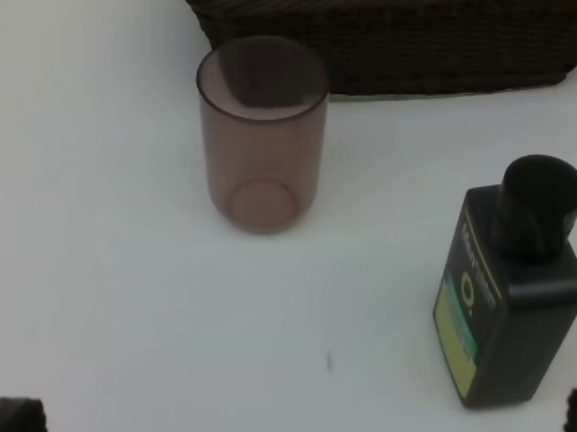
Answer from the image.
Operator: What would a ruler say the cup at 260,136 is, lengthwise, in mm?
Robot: That's around 109 mm.
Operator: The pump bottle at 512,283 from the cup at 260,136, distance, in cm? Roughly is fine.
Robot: approx 14 cm
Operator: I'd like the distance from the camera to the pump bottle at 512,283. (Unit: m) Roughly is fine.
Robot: Its depth is about 0.33 m.
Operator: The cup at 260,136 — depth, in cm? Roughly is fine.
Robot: Looks like 41 cm.
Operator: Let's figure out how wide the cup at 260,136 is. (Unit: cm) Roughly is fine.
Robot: Approximately 6 cm.
